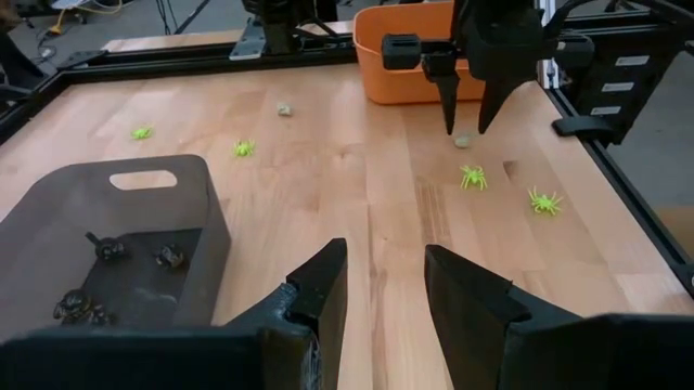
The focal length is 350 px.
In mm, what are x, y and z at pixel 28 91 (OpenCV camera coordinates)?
(-478, -159, 517)

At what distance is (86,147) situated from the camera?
0.45 meters

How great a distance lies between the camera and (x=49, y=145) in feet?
1.50

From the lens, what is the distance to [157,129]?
0.46 meters

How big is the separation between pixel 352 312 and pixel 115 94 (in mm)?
520

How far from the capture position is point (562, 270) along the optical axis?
27.5 cm

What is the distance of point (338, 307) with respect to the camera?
0.09 meters

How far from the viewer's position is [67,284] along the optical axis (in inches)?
11.12

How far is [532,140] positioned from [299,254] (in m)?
0.28

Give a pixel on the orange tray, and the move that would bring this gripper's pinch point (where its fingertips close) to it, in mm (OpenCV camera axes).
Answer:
(384,85), offset (33, -159, 325)

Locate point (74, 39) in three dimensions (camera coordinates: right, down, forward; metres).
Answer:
(-2.375, -1.369, 2.994)

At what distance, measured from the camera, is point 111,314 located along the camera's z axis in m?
0.28

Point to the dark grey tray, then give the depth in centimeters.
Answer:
[128,244], 32.2 centimeters

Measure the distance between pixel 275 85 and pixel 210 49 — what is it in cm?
16.4

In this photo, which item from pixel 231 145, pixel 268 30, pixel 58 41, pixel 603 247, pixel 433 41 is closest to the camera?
pixel 603 247

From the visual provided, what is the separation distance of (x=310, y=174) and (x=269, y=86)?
21.8cm

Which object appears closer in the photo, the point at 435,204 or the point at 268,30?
the point at 435,204

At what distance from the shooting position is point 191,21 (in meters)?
2.89

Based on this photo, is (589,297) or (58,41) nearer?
(589,297)
